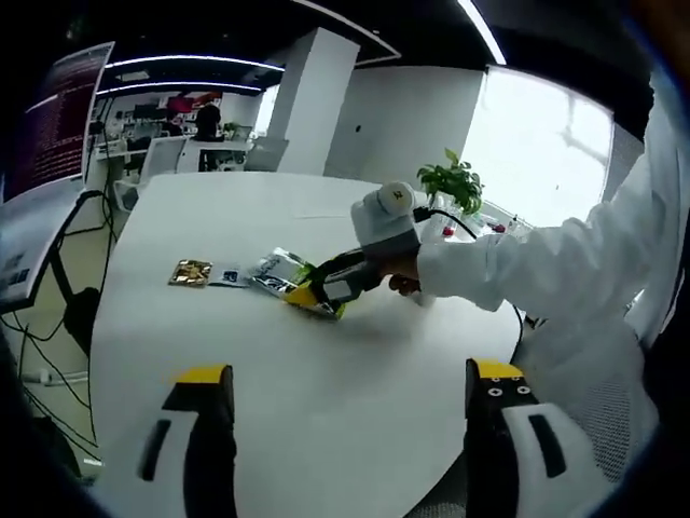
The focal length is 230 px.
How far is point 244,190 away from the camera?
67.9 centimetres

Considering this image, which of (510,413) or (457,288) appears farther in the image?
(457,288)

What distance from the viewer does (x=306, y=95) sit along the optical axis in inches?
89.19

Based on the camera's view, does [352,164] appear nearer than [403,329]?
No

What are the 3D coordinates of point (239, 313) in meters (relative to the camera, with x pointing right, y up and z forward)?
(-0.138, -0.067, 0.256)

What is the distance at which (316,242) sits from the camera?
478 mm

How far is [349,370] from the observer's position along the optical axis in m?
0.23

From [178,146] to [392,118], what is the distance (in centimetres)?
272.0

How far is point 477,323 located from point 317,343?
11.64 inches

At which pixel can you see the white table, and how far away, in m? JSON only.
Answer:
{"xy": [270, 356], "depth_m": 0.217}

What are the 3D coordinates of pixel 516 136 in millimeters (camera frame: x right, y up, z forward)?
(1825, 1342, 1722)

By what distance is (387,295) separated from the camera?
377 millimetres

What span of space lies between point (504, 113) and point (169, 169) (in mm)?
3316

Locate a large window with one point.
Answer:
[544, 151]

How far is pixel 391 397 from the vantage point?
0.686 feet

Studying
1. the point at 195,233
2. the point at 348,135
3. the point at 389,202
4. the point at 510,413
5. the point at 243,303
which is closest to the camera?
the point at 510,413

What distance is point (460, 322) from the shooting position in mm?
357

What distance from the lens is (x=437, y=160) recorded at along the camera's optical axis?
246.5cm

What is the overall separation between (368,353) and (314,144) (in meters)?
3.01
